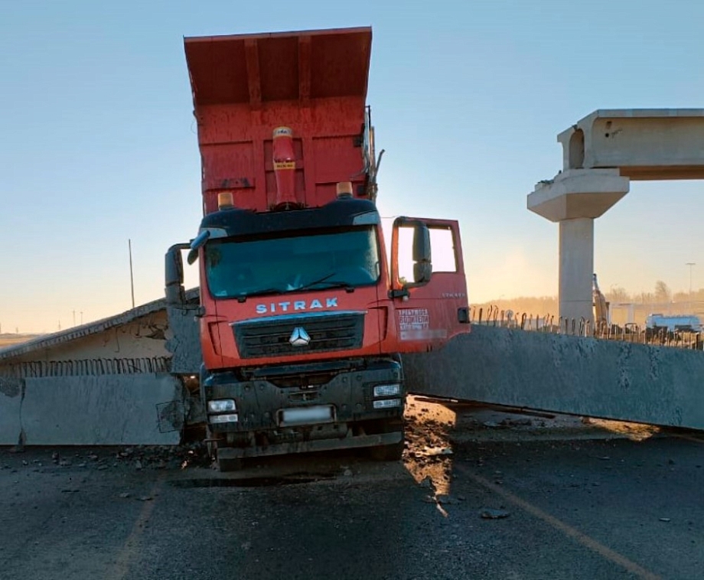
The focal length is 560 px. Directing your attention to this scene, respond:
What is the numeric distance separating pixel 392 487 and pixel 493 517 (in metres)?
1.25

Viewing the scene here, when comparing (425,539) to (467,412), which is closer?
(425,539)

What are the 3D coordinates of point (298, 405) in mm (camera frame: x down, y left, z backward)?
(1195, 560, -5770)

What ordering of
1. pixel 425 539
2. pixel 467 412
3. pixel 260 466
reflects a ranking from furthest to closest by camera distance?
pixel 467 412 → pixel 260 466 → pixel 425 539

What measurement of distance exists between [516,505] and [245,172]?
5085 millimetres

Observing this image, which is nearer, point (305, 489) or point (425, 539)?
point (425, 539)

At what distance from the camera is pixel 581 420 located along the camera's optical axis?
30.1 ft

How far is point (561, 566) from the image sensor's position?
13.0ft

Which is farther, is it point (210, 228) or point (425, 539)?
point (210, 228)

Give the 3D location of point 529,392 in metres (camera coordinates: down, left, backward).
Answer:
(1.55, -2.68, -8.38)

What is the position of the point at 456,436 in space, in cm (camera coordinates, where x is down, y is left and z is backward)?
(218, -155, -827)

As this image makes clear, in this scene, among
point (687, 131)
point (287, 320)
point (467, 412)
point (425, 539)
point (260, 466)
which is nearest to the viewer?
point (425, 539)

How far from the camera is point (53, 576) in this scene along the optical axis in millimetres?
4090

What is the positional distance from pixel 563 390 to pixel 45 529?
6.82 meters

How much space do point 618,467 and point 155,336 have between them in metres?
6.71

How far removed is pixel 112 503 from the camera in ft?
18.9

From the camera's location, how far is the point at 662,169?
51.5ft

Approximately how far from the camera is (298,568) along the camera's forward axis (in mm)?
4062

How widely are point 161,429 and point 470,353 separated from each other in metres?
4.69

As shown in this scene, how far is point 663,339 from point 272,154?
717 centimetres

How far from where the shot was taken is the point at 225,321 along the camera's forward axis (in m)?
5.95

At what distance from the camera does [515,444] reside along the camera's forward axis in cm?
772

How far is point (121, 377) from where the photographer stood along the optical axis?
8008 millimetres
